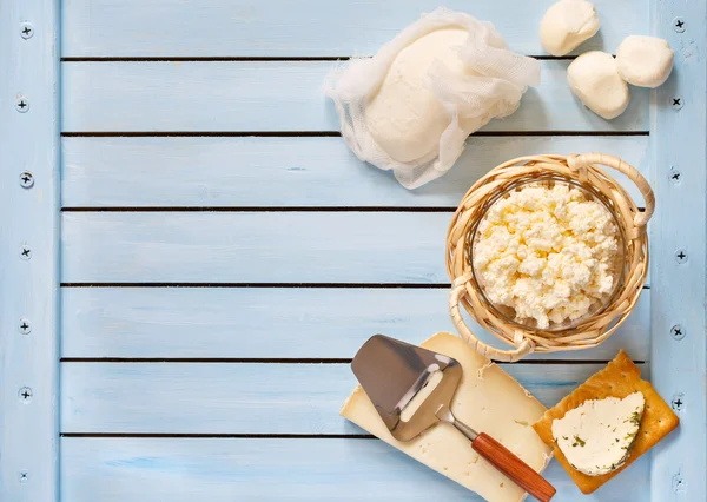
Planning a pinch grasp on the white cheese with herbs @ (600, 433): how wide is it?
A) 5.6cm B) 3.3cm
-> A
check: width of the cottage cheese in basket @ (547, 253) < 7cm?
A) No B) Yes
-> A
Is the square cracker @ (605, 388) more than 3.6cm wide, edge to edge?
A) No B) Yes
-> B
